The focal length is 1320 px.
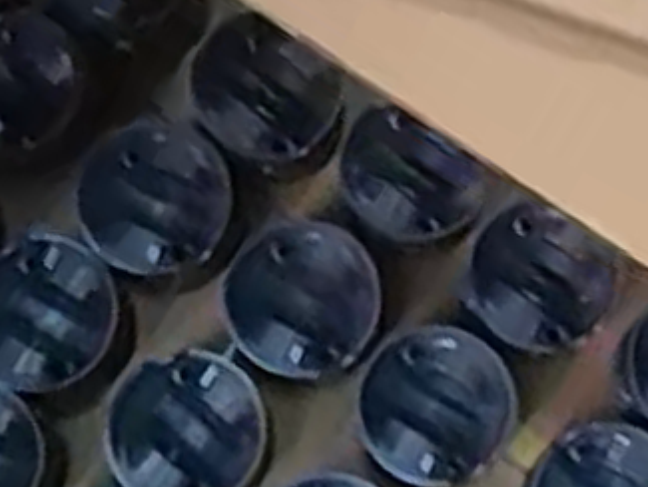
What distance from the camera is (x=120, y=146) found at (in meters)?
0.778

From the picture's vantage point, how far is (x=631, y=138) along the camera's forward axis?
1.174 feet

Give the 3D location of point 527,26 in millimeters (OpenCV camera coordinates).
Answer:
(57, -60, 364)

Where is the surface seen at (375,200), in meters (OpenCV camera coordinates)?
(0.030, -0.025, 0.764)

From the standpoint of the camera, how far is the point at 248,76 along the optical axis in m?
0.801

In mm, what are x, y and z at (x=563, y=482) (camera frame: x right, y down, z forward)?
(138, 137, 754)

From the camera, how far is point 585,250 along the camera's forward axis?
75.9 cm

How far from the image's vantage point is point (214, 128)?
773mm

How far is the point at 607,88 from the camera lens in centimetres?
36.0

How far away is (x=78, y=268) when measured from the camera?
2.441 feet

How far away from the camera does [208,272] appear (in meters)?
0.796

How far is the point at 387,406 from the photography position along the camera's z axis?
74.7cm
